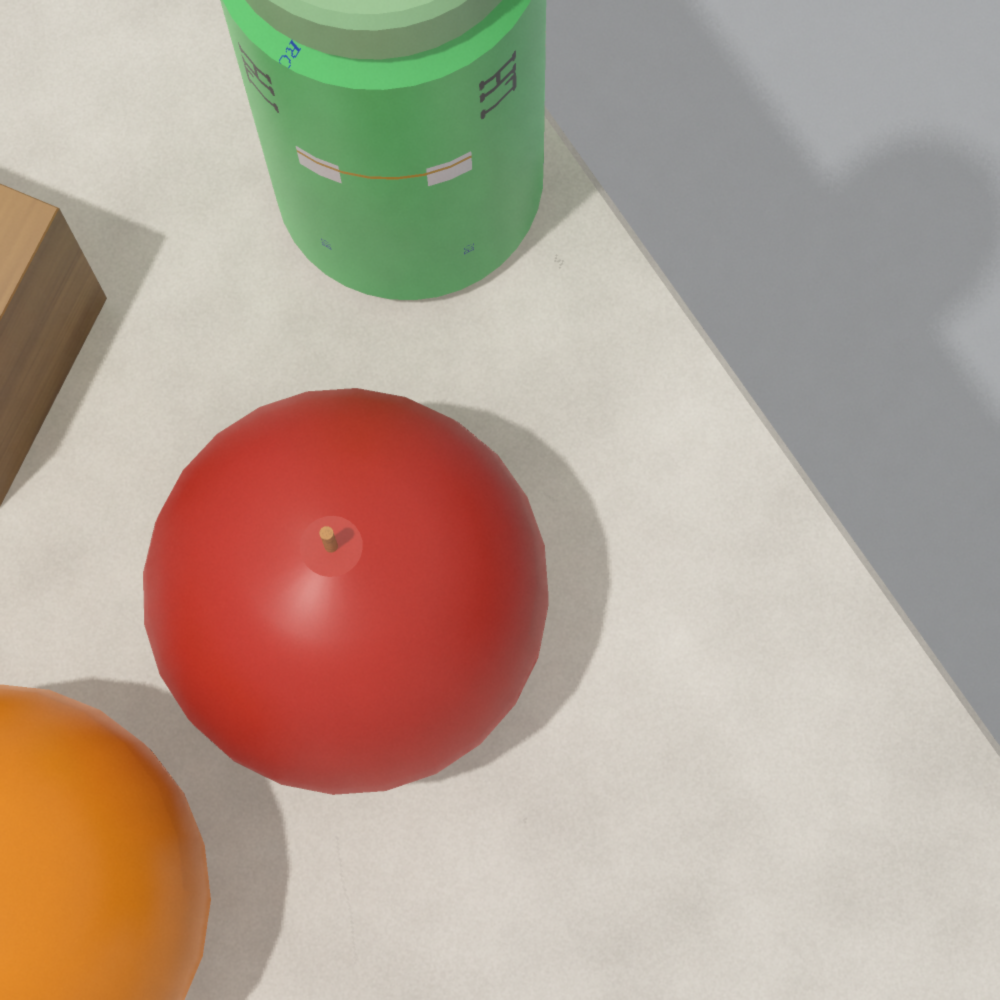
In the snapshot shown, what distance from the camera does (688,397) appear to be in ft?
1.641

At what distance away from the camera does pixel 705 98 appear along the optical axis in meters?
1.199

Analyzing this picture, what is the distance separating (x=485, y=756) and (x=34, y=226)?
0.146m

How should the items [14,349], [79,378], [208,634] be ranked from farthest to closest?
[79,378] > [14,349] > [208,634]

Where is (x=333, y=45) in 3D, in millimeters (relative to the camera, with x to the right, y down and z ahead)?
(-29, -79, 386)

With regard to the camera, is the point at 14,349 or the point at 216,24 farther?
the point at 216,24

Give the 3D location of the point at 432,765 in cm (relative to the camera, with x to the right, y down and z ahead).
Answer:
(-1.3, 5.2, 43.6)

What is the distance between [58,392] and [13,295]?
53 mm

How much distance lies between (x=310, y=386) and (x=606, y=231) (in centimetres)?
7.7

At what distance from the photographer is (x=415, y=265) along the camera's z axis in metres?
0.480

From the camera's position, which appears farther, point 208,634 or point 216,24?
point 216,24

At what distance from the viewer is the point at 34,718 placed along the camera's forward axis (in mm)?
419

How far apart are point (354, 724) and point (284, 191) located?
0.121 metres

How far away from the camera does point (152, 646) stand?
0.441 metres

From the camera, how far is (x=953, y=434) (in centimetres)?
114.9

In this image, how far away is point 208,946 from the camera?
1.543 ft

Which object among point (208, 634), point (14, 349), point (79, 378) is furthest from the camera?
point (79, 378)

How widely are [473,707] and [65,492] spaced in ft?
0.399

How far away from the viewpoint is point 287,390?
502 mm

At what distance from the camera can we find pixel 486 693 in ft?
1.408

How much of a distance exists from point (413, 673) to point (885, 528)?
0.751 m

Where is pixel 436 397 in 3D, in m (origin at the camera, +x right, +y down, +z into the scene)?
(-0.014, -0.023, 0.501)

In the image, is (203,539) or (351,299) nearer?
(203,539)
